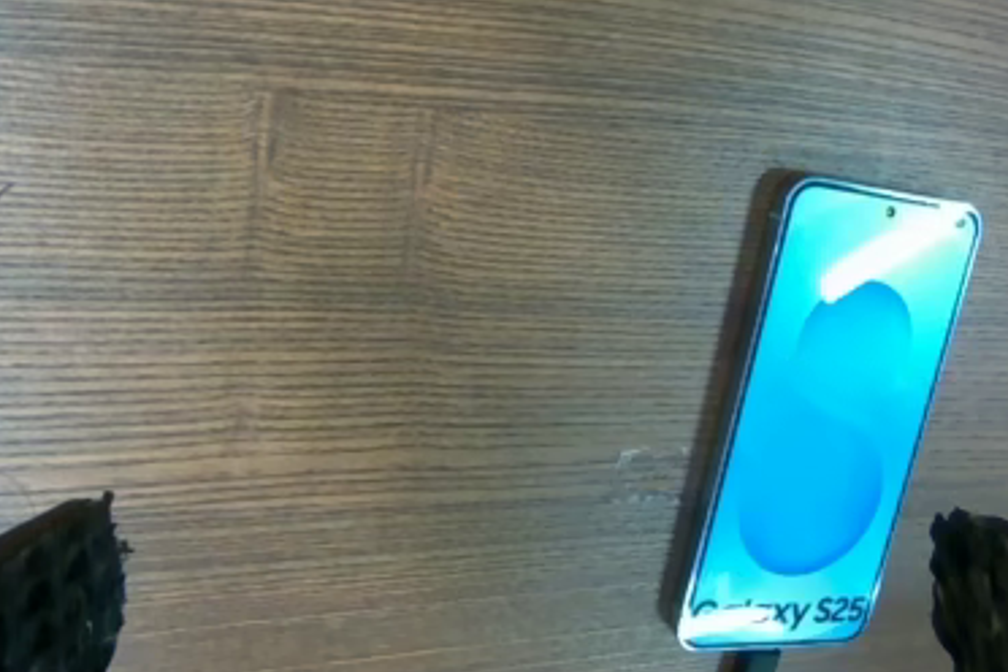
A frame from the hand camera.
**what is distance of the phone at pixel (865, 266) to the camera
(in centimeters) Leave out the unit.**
25.2

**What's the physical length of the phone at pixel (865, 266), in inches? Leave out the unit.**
5.7

